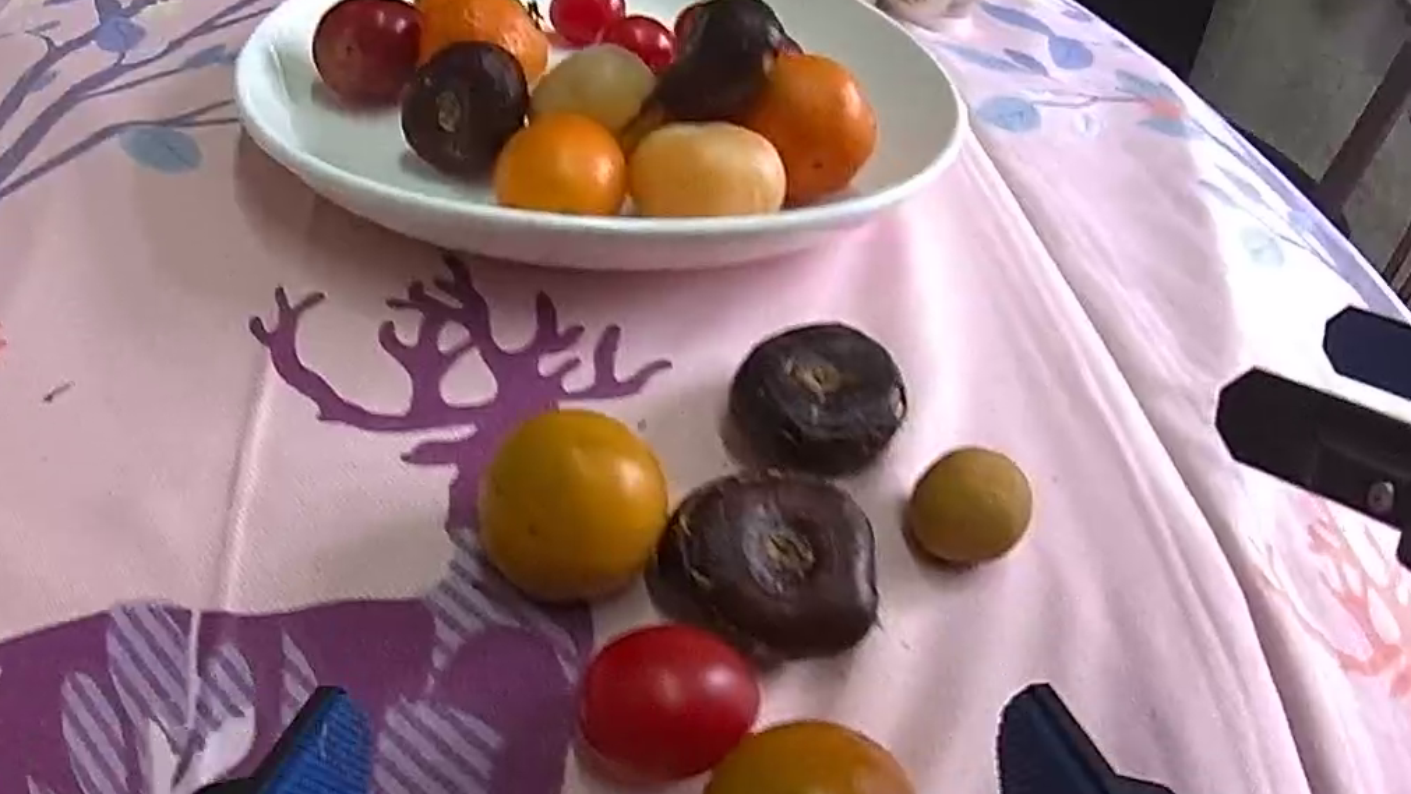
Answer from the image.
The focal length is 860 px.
**Question:** If a waterline drawn on the image rose steadily from its bottom edge, which of the red tomato at [667, 698] or the dark chestnut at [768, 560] would it reach last?
**Answer:** The dark chestnut

**Question:** After turning this image 90 degrees to the left, is the fruit plate at [295, 99] in the bottom or top half?
**Answer:** Bottom

